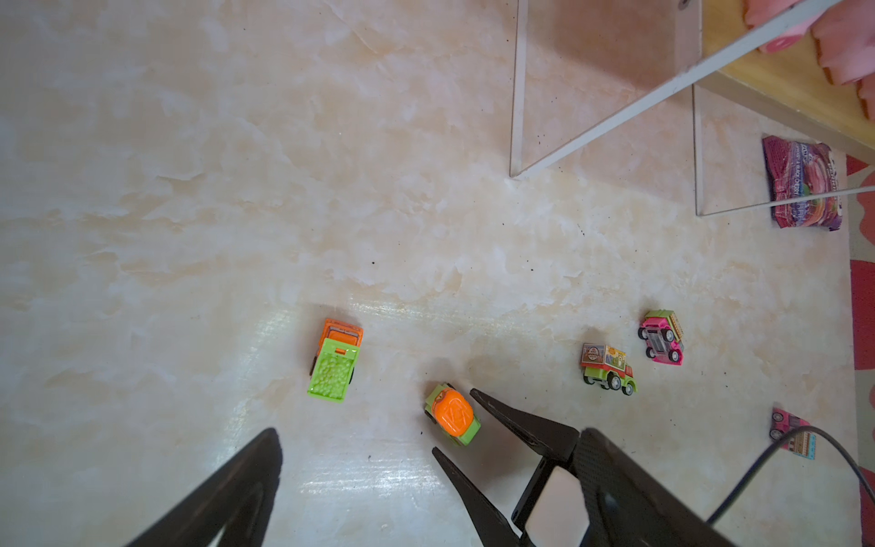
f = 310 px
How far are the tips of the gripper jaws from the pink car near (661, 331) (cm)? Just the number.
34.2
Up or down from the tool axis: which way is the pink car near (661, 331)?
down
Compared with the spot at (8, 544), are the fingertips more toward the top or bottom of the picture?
top
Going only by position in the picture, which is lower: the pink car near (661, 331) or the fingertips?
the fingertips
